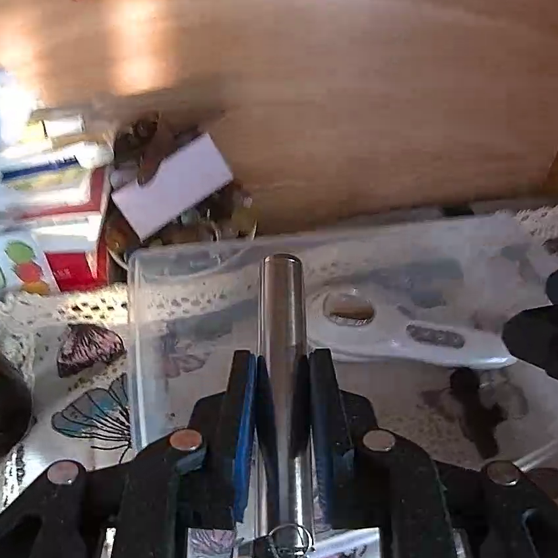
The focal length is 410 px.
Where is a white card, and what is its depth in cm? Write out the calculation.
Location: (194, 172)
Endpoints: (125, 218), (221, 155)
Span in pixels = √((221 − 125)² + (218 − 155)²) = 115 px
Actual span ≈ 7.0 cm
Distance from the camera = focal length × actual span / span in pixels = 410 × 7.0 / 115 = 25.0 cm
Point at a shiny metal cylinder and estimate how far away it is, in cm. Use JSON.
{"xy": [282, 422], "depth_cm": 10.9}
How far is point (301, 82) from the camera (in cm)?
29.3
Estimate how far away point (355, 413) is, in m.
0.093
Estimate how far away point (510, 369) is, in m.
0.245
